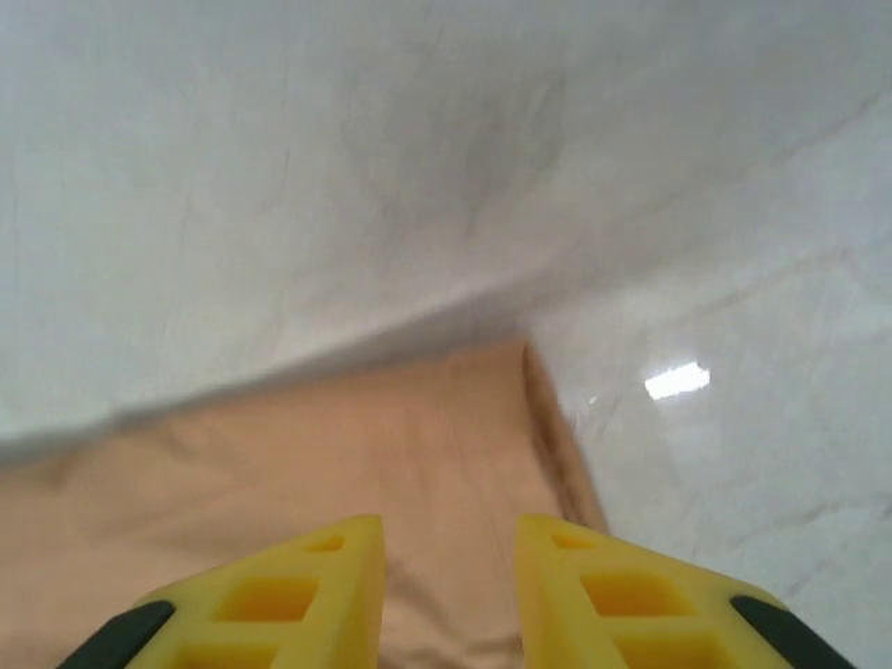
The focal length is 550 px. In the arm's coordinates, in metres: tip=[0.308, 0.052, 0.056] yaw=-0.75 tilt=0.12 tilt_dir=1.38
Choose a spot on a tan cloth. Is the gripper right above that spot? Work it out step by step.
Tan cloth: at (453, 445)
Where the gripper would land: (458, 416)
Error right in the image ≈ -0.002 m
Error up in the image ≈ -0.008 m
Image right, in the arm's axes = (cos(yaw), sin(yaw)) = (cos(-0.75), sin(-0.75)) = (0.732, -0.682)
Image up, in the arm's axes = (-sin(yaw), cos(yaw)) = (0.682, 0.732)
Move = error right · image right + error up · image up = -0.002 · (0.732, -0.682) + (-0.008) · (0.682, 0.732) = (-0.007, -0.004) m
Goal = tip + move = (0.308, 0.052) + (-0.007, -0.004) = (0.301, 0.048) m
Length of the move = √((-0.007)² + (-0.004)²) = 0.008 m
Lined up (within 0.02 m)? 0.008 < 0.02, so yes
